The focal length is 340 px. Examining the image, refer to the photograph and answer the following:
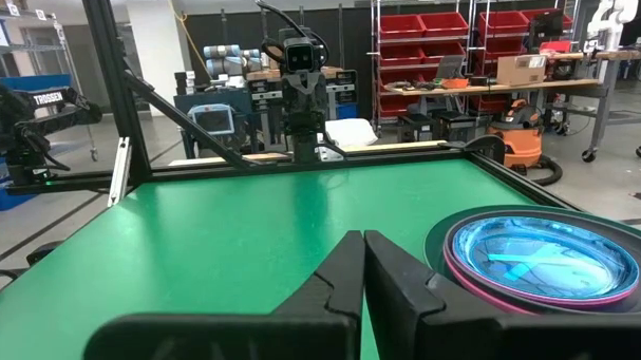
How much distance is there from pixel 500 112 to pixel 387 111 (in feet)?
3.588

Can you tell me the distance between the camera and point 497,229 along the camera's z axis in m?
0.394

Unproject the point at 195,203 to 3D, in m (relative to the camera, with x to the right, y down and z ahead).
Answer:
(-0.227, 0.043, 0.628)

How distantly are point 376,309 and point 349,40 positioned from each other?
362.8 cm

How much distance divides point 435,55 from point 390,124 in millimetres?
768

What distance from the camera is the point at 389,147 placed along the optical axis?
850mm

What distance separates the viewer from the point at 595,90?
10.180ft

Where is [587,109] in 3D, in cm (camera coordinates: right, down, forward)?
(272.2, -72.1, 338.4)

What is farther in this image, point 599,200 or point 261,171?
point 599,200

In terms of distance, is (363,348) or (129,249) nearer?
(363,348)

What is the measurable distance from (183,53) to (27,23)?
1515 millimetres

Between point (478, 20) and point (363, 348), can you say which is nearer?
point (363, 348)

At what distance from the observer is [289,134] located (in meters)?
0.740

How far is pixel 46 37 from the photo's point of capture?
381.0 centimetres

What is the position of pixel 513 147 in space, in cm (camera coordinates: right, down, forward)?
(173.6, -29.4, 300.8)

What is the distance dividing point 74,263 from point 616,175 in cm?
380.7

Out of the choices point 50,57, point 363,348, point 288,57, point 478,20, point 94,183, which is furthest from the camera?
point 50,57

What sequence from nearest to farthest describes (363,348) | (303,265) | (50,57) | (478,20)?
(363,348) → (303,265) → (478,20) → (50,57)

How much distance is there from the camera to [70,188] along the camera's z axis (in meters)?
0.755

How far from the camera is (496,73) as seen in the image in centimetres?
313.1

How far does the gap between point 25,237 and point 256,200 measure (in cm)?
280.6

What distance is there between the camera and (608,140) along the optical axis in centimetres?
373.5

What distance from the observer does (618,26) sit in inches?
121.22
